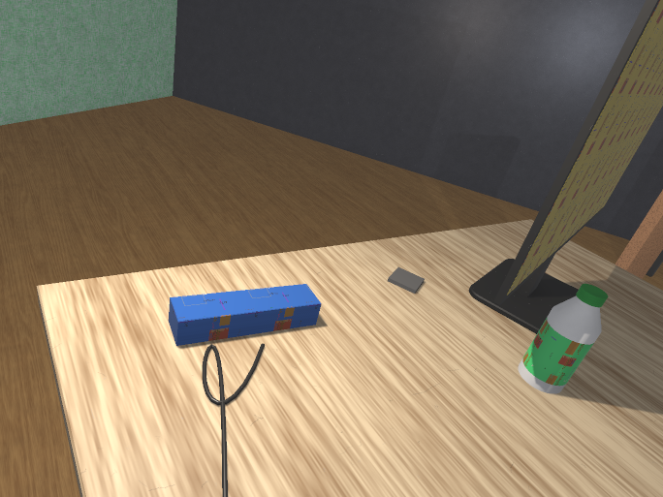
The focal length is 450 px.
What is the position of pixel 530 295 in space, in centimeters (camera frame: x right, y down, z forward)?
(34.3, 8.1, 79.1)

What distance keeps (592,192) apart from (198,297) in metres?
0.579

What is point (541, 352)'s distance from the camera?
1.886 feet

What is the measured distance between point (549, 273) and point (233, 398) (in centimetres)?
70.9

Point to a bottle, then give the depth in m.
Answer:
(563, 340), 0.551 m

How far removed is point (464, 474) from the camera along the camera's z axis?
1.461 feet

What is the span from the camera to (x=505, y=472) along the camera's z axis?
0.459 m

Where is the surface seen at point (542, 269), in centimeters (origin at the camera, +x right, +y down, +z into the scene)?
(34.6, 3.6, 75.5)

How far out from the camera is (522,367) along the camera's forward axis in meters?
0.602

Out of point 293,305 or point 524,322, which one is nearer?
point 293,305

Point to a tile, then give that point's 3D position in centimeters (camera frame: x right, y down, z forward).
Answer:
[405,280], at (12.0, 5.3, 74.1)

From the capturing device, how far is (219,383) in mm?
467

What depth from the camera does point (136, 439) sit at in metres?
0.393

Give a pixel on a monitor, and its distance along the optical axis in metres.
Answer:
(602, 146), 0.531 metres

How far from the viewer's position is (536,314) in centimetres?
73.7

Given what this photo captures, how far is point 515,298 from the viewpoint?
2.512 feet

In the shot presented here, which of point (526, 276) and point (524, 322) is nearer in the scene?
point (526, 276)

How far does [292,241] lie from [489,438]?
1.748m

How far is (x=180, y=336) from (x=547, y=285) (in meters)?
0.660

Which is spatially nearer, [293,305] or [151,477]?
[151,477]
